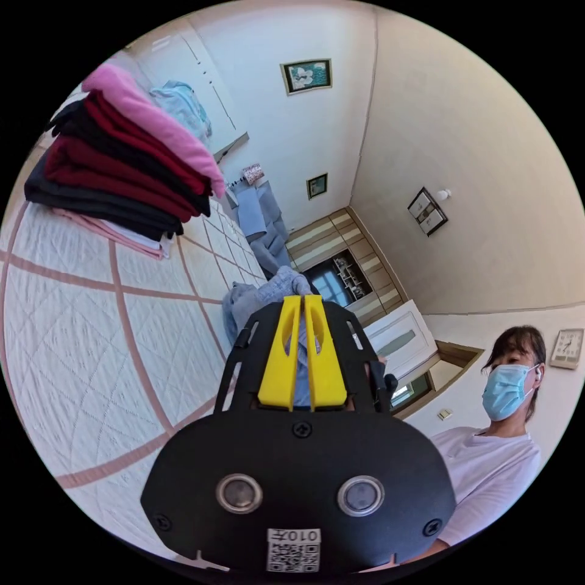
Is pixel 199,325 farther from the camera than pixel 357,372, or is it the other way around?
That would be pixel 199,325.
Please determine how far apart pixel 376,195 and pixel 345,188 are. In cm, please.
87 cm
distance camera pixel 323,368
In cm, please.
About 7 cm.
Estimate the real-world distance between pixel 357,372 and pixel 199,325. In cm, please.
Looks like 37 cm.
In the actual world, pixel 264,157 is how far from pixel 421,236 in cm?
I get 309 cm.
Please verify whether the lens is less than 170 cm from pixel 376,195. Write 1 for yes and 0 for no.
0
